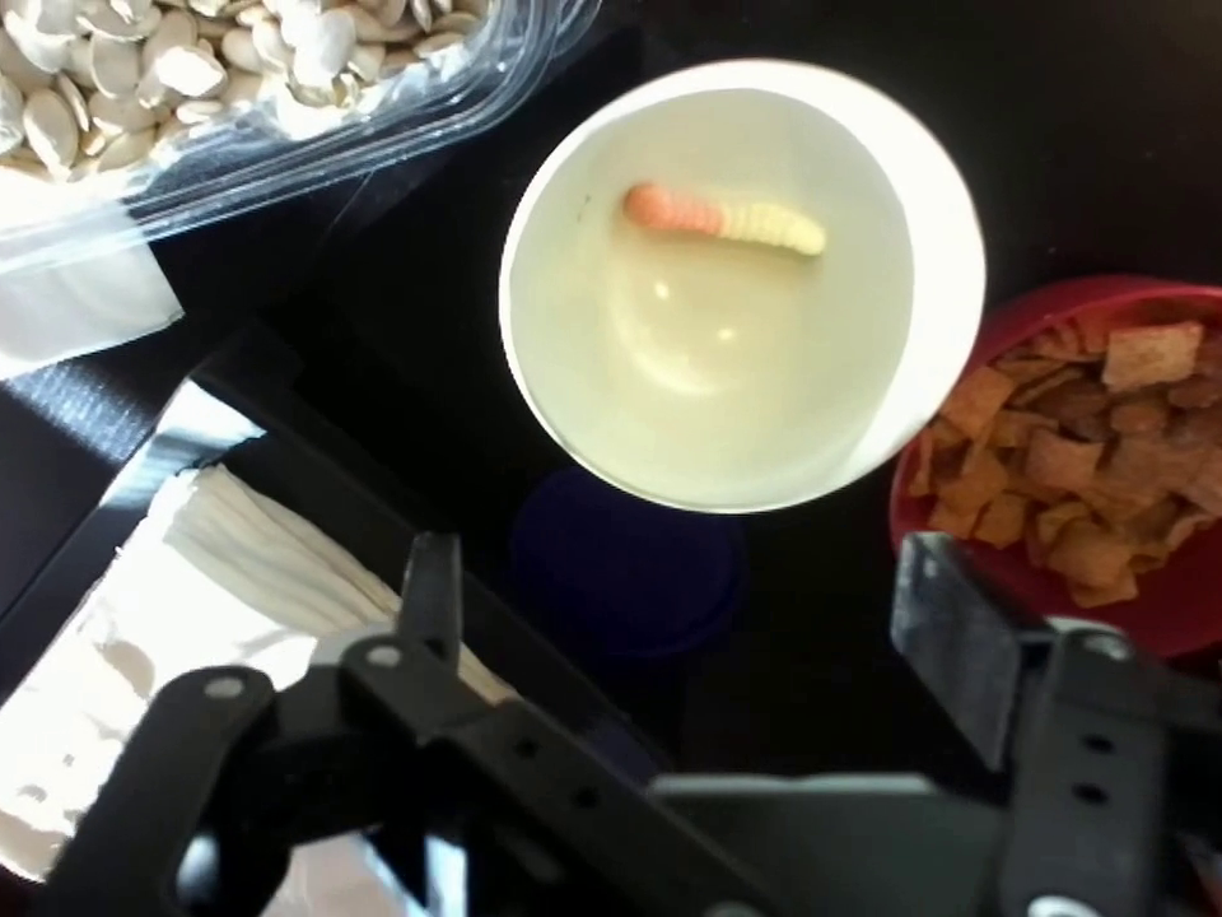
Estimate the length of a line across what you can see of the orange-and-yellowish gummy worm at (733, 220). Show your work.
Physical size ≈ 5.7 cm
Edges: (622, 202), (825, 236)
Size in the image = √((825 - 622)² + (236 - 202)²) = 206 px
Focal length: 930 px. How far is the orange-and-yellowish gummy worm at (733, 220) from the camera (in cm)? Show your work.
Depth = focal length × physical size / size in the image = 930 × 5.7 / 206 = 25.7 cm
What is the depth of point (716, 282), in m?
0.269
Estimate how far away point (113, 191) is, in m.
0.243
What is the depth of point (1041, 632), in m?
0.126
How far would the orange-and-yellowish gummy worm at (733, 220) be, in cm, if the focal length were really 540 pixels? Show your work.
Depth = focal length × physical size / size in the image = 540 × 5.7 / 206 = 14.9 cm
